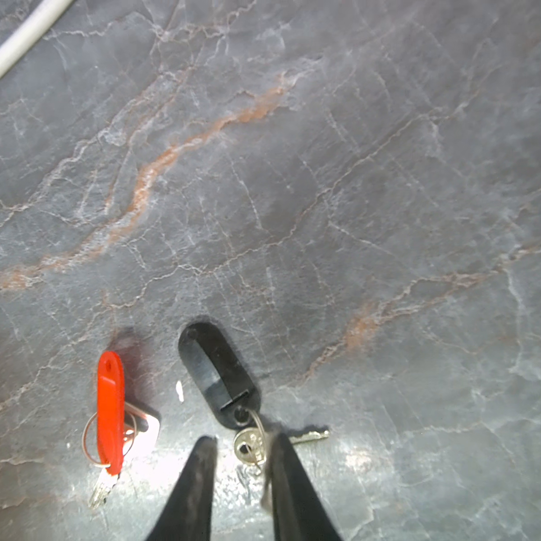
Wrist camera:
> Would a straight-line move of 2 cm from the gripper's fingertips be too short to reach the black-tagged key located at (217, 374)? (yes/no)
Yes.
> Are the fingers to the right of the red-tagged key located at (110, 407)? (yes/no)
Yes.
